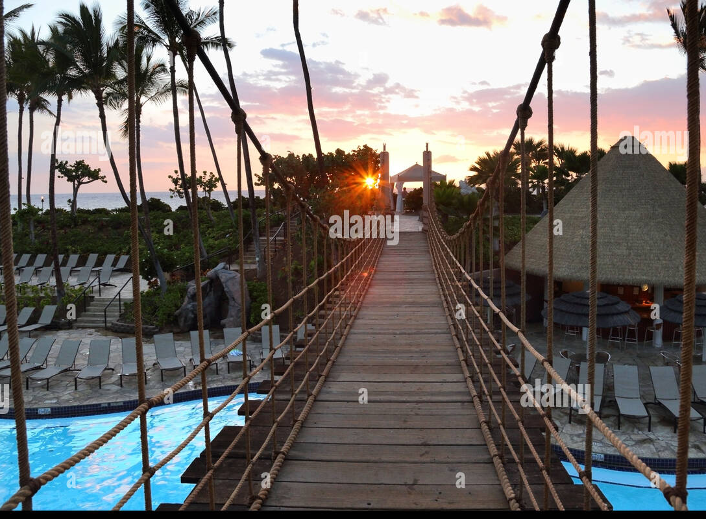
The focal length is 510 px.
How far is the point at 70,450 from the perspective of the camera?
764 cm

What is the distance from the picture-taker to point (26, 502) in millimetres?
1178

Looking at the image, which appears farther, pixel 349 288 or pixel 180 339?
pixel 180 339

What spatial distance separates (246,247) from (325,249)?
41.9 feet

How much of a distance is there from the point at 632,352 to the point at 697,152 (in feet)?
38.4

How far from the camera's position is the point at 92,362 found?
9.54 m

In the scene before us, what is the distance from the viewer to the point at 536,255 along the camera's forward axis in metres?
14.9

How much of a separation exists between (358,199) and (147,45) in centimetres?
784

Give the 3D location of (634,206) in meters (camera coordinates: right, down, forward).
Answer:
(7.74, -1.45, 13.90)

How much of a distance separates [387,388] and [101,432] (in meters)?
6.15

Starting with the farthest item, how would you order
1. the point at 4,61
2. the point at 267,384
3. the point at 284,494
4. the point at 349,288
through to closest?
the point at 349,288
the point at 267,384
the point at 284,494
the point at 4,61

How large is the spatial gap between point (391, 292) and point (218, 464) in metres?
5.83

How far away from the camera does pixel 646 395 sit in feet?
27.1

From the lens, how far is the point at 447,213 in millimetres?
18845

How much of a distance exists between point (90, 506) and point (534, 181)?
21.5m

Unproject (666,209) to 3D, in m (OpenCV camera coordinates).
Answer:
(8.57, -1.37, 13.80)

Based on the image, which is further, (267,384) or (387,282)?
(387,282)

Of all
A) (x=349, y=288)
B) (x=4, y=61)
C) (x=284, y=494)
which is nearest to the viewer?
(x=4, y=61)

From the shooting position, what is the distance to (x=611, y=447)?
20.8 feet

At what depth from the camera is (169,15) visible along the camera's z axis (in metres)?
14.3

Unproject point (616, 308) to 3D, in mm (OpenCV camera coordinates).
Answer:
(5194, 965, 9953)

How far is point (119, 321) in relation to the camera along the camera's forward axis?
13.5 metres

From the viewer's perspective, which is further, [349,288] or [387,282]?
[387,282]
